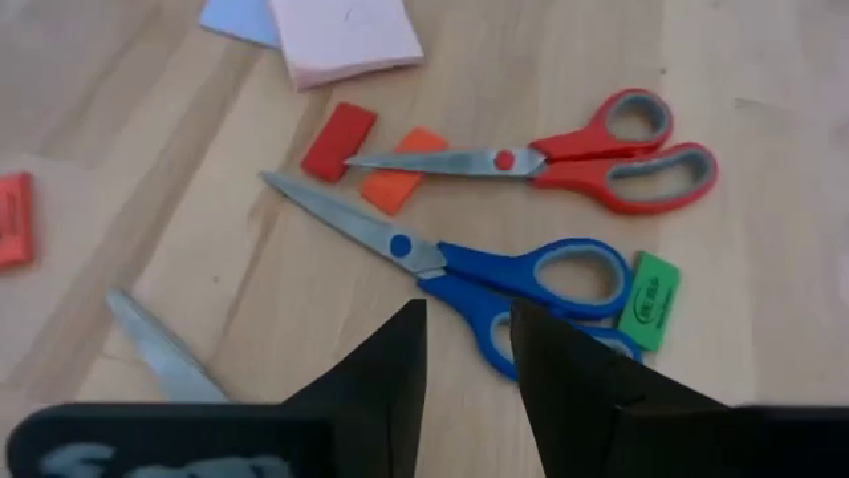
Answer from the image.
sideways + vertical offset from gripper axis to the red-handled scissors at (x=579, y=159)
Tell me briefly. Shift 0.069 meters right and 0.016 meters up.
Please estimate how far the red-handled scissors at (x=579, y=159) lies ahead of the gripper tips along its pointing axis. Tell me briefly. Something like 0.131 meters.
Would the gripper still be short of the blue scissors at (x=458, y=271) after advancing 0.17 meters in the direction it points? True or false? false
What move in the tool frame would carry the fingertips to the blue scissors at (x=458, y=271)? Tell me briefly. You'd move 0.003 meters right, 0.026 meters down and 0.082 meters forward.
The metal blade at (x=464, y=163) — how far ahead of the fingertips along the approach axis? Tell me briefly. Looks like 0.121 meters.
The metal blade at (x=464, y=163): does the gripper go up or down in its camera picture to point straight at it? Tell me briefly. I'd say up.
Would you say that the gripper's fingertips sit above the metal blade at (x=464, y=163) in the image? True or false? False.
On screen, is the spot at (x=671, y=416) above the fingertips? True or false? False.
